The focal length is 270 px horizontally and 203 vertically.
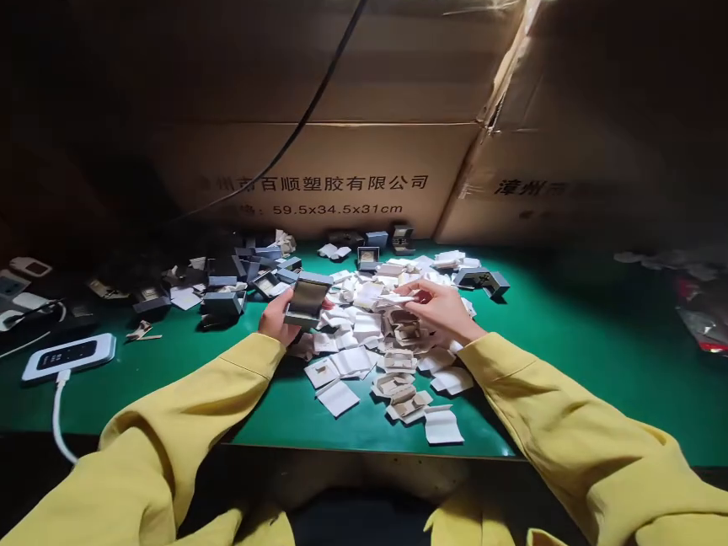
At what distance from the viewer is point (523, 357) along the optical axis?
323mm

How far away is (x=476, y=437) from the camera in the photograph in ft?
1.034

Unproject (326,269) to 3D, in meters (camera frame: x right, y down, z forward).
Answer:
(-0.085, -0.009, 0.596)

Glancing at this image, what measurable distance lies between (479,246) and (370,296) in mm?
413

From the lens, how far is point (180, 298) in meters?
0.456

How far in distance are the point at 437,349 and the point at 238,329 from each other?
1.042 feet

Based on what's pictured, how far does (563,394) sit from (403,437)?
0.589ft

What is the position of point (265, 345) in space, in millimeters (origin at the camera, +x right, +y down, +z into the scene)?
(-122, 119, 314)

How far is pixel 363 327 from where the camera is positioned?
420mm

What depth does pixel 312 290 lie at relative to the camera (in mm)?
354

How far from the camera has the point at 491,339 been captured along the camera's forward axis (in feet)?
1.106

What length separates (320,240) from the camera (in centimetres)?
66.8

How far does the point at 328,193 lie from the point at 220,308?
365 mm

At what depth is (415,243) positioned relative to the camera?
67.9 centimetres

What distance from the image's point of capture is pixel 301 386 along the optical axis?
1.131 ft

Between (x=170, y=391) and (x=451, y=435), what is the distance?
0.326 meters

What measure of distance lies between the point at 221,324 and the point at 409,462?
1.273ft

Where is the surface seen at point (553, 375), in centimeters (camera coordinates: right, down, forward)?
(20.5, 14.9, 31.2)
